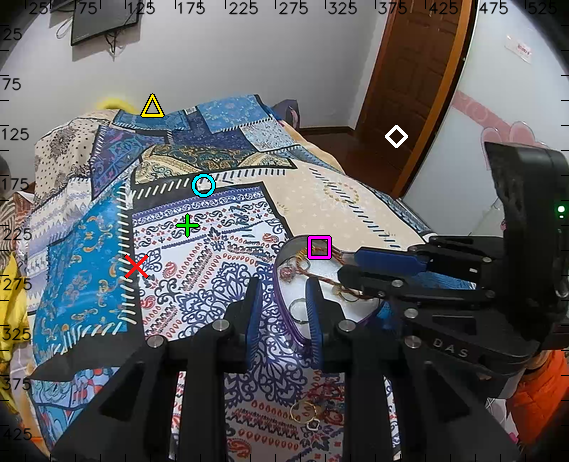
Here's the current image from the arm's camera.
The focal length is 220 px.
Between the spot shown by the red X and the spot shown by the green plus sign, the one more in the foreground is the spot shown by the red X.
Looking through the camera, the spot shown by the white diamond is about 62.4 inches away.
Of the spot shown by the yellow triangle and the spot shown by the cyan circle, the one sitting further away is the spot shown by the yellow triangle.
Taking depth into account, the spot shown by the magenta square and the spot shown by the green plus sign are 5.4 inches apart.
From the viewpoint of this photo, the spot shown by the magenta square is 7.9 inches away.
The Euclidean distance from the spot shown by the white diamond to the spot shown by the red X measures 77.9 inches.
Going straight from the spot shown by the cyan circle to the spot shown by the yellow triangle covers 47.1 inches.
